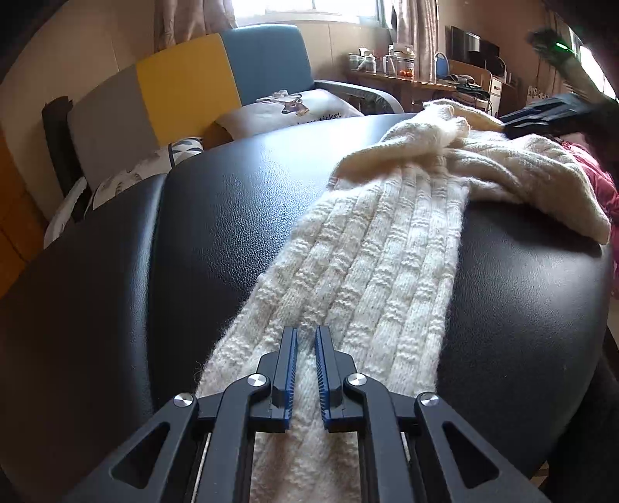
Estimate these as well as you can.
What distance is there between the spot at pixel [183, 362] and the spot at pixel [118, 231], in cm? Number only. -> 24
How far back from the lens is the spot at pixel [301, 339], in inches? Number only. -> 5
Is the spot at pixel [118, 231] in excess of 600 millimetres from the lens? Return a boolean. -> False
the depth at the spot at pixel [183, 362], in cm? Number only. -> 14
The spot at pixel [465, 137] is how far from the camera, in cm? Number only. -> 24
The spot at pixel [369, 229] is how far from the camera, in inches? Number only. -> 6
